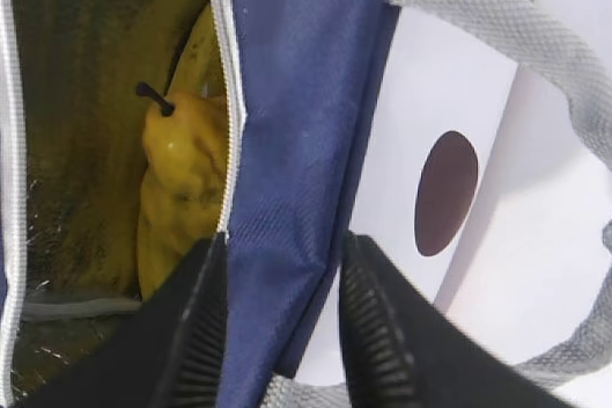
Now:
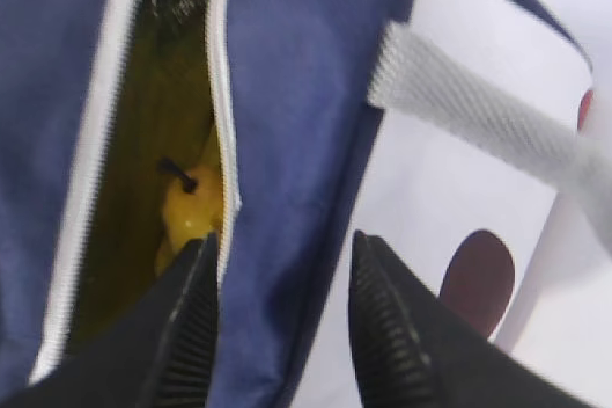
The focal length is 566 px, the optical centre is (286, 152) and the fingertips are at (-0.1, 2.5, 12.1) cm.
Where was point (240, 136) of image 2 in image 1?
[243, 47]
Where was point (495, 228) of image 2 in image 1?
[462, 128]
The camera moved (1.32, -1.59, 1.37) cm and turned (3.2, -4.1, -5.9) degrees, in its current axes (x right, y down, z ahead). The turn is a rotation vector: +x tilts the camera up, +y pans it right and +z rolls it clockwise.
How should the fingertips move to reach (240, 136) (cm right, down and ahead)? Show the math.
In image 1: (243, 47)
Lens distortion: small
Corrected for the turn = (243, 47) rotated by (-3.2, 4.1, 5.9) degrees = (293, 78)
Disparity in y = 78 − 136 = -58 px
Pixels from centre = 78 − 152 = -74 px
Depth = (focal length × move down − pixels from centre × move ahead) / disparity = (566 × (-1.59) − (-74) × 1.37) / (-58) = (-899.94 − (-101.38)) / (-58) = -798.56 / (-58) = 13.8 cm
Right of the camera = (x − centre x) × depth / focal length = (240 − 286) × 13.8 / 566 = -1.1 cm
Down from the camera = (y − centre y) × depth / focal length = (136 − 152) × 13.8 / 566 = -0.4 cm
Offset = (right, down, depth) − fingertips = (-1.1, -0.4, 13.8) − (-0.1, 2.5, 12.1) = (-1.0, -2.9, 1.7) cm
Between the fingers? no
